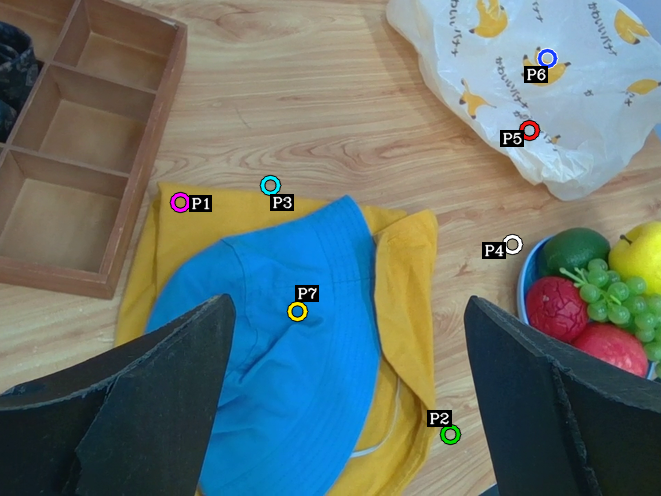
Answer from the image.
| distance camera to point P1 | 39 cm |
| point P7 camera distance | 38 cm |
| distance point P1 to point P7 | 14 cm |
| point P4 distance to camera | 53 cm |
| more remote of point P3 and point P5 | Point P5 |
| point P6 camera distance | 59 cm |
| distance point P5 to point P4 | 14 cm |
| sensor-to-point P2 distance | 42 cm |
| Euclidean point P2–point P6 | 50 cm |
